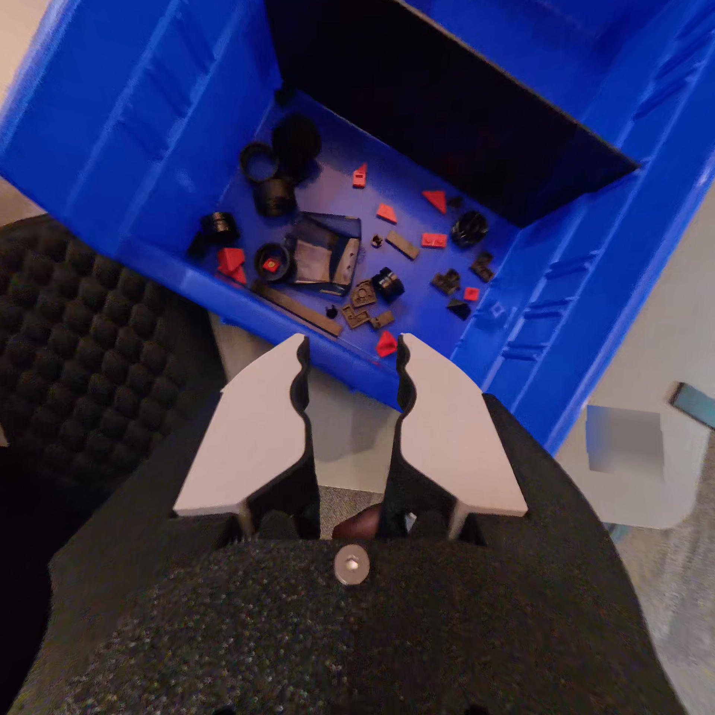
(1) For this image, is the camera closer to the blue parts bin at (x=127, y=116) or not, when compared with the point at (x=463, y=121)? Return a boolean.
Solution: True
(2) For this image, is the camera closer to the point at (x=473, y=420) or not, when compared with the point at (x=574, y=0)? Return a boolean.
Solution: True
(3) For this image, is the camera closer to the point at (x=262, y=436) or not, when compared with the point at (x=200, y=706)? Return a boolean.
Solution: False
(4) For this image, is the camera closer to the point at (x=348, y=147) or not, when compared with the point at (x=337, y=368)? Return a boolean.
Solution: False
